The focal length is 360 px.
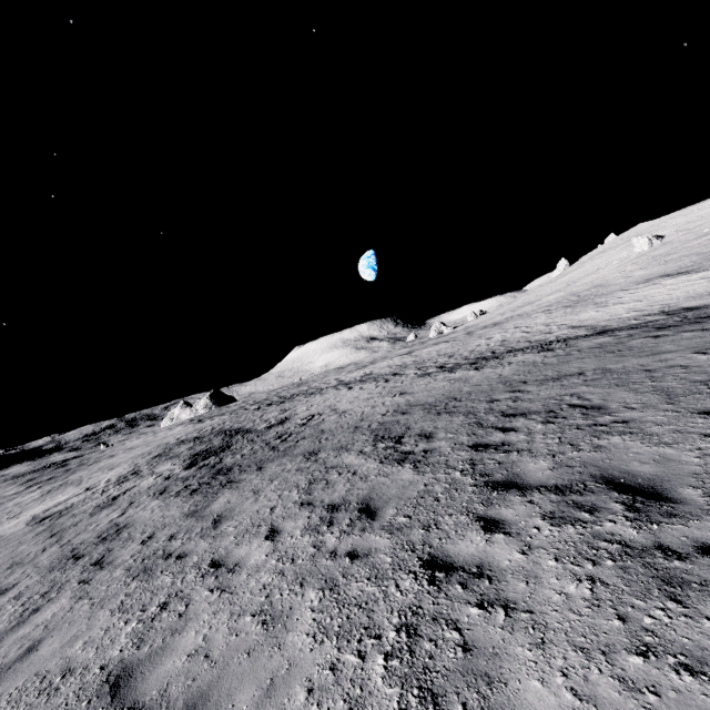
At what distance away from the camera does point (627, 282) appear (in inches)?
1411

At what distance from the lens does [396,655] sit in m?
3.37

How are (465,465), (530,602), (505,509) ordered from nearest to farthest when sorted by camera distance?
1. (530,602)
2. (505,509)
3. (465,465)

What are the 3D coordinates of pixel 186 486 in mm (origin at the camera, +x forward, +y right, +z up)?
(13203, -6251, -4889)

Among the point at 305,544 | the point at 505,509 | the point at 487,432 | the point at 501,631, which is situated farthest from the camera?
the point at 487,432

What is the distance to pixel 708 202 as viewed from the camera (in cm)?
5300

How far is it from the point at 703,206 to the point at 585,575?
73.5m

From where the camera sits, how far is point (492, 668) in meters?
2.97

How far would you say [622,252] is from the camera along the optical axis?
2212 inches

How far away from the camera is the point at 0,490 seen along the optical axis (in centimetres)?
3916

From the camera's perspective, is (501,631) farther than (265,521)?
No

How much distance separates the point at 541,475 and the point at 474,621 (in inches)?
125

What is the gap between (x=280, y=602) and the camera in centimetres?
469

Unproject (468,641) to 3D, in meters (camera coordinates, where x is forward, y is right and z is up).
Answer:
(3.28, 1.05, -2.65)

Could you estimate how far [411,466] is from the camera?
321 inches

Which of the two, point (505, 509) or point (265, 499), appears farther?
point (265, 499)

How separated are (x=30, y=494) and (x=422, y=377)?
30.5 meters

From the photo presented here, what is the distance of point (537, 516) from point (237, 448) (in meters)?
16.0

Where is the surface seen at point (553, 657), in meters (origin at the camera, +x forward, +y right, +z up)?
(2.90, 1.62, -2.47)

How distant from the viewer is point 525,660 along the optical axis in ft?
9.66

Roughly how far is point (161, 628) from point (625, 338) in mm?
18486

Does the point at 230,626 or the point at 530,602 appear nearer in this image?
the point at 530,602

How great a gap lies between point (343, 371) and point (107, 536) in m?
64.1
